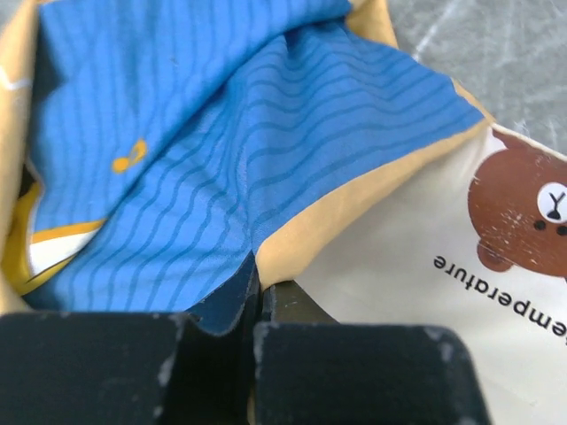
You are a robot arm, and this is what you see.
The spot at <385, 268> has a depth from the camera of 21.0 centimetres.
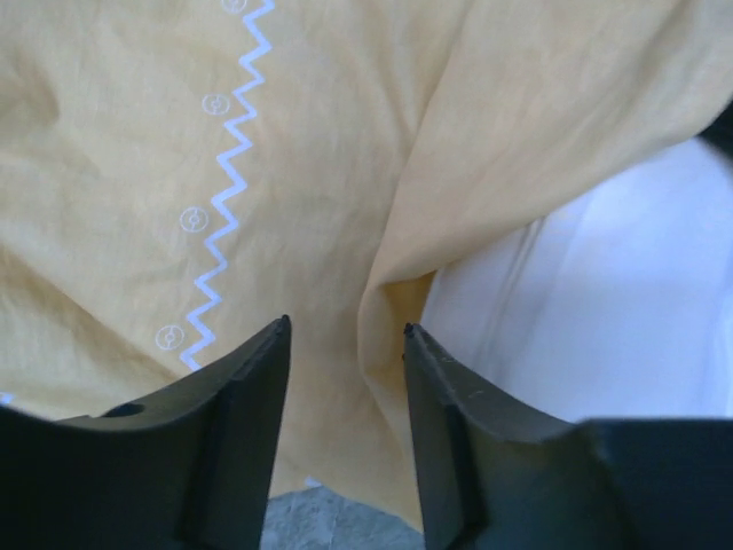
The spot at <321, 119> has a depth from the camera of 20.6 centimetres.
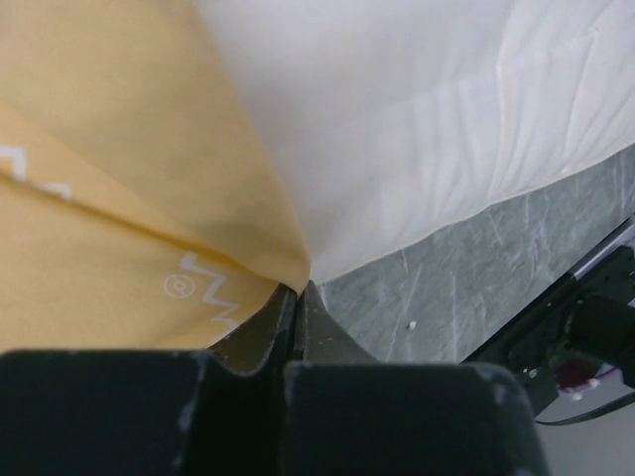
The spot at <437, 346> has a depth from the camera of 35.7 centimetres.
